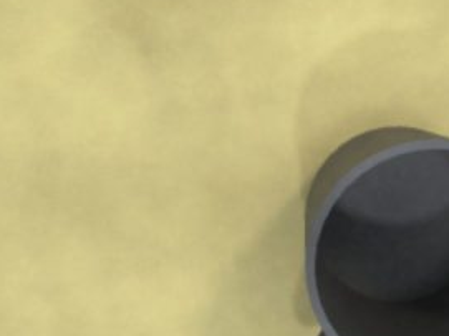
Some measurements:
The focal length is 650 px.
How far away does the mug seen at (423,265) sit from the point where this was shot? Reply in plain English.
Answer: The z-distance from the camera to the mug seen at (423,265) is 27.8cm.
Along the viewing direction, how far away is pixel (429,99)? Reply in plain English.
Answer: From the lens, pixel (429,99) is about 27.4cm away.
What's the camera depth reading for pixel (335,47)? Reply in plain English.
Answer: From where the picture was taken, pixel (335,47) is about 27.7cm away.
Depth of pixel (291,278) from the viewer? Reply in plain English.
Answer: In this image, the depth of pixel (291,278) is roughly 29.0cm.
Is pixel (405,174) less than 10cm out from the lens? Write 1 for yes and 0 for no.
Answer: 0
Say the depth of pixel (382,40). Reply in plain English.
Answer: Measured from the camera, pixel (382,40) is 27.4cm away.
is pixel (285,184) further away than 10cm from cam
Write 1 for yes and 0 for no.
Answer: 1
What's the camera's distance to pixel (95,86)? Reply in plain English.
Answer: Relative to the camera, pixel (95,86) sits at a depth of 29.2cm.
